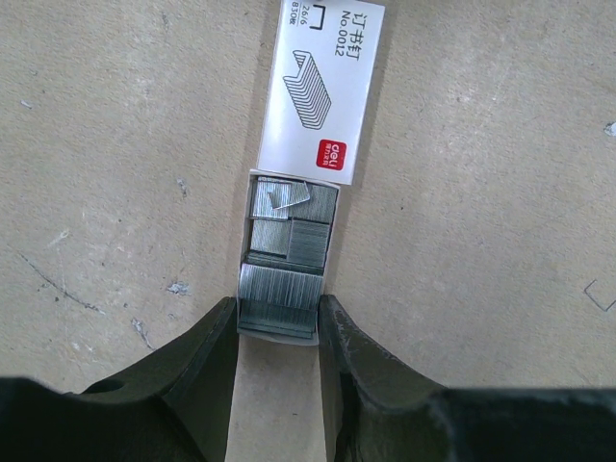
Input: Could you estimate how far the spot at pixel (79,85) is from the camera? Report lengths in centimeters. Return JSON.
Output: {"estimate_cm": 13.7}
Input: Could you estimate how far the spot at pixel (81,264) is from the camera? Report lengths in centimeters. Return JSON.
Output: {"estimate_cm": 14.6}
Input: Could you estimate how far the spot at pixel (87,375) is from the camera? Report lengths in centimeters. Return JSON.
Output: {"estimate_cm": 15.3}
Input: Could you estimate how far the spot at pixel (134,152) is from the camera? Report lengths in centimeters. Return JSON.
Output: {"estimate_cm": 14.1}
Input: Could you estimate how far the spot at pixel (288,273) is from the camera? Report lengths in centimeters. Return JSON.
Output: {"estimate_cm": 13.5}
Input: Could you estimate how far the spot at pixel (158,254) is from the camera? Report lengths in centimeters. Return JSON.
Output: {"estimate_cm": 14.7}
